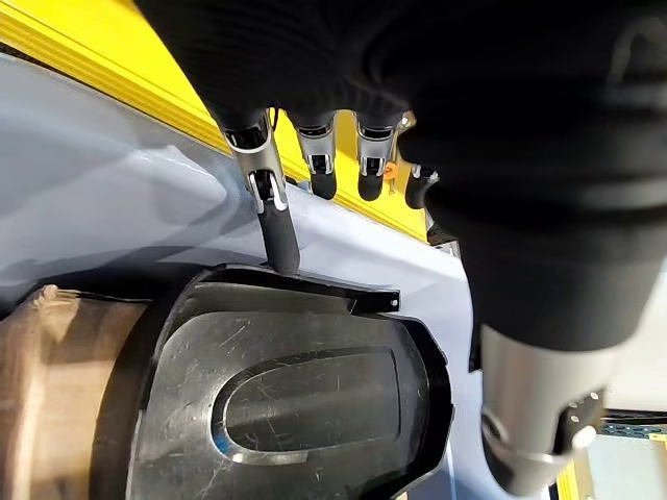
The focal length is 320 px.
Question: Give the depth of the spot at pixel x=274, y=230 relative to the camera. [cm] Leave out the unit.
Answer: 15.0

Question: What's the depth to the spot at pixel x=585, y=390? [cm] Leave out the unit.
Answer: 6.1

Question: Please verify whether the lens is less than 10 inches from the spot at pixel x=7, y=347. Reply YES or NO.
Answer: YES.

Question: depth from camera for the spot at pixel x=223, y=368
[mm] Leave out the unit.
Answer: 163

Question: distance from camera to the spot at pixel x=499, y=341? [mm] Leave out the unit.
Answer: 64

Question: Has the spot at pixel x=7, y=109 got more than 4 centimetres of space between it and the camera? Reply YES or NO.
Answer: YES.

